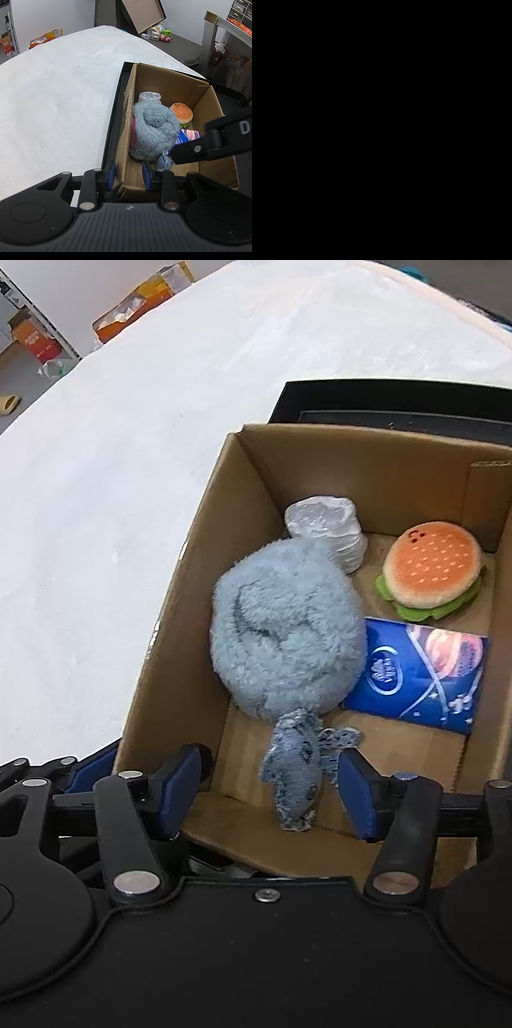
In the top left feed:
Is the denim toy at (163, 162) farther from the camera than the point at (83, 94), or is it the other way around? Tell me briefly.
The point at (83, 94), I'd say.
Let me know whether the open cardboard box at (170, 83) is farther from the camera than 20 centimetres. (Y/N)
Y
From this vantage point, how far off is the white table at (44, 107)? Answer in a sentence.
It's about 28.3 centimetres away.
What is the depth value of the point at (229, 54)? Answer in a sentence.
Its depth is about 56.3 centimetres.
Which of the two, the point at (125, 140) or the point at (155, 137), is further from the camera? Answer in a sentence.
The point at (155, 137) is deeper.
